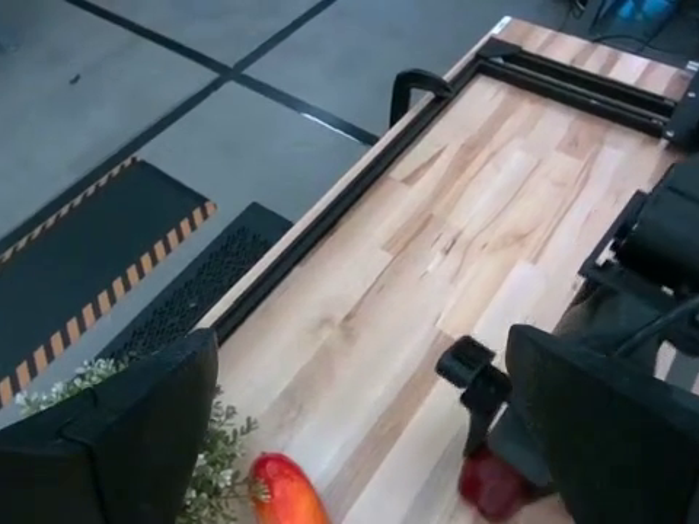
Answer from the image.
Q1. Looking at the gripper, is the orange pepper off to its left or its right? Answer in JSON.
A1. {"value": "left"}

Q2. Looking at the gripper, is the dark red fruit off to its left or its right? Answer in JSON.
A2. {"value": "right"}

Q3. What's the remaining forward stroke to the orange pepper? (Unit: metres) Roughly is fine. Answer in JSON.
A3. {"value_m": 0.23}

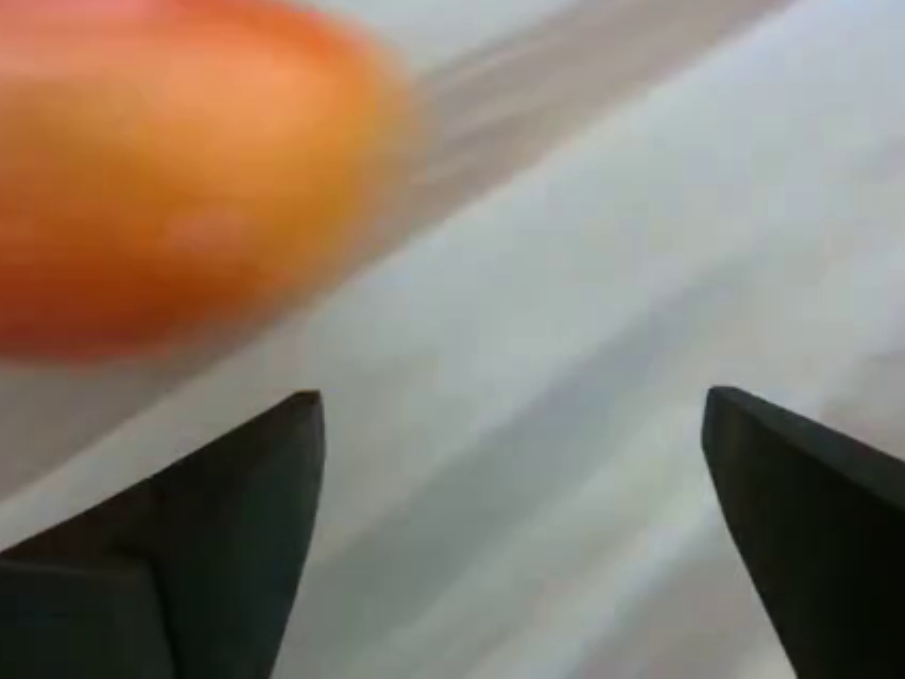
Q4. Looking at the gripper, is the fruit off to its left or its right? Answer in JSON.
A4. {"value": "left"}

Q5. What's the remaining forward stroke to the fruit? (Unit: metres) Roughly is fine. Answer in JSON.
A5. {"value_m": 0.03}

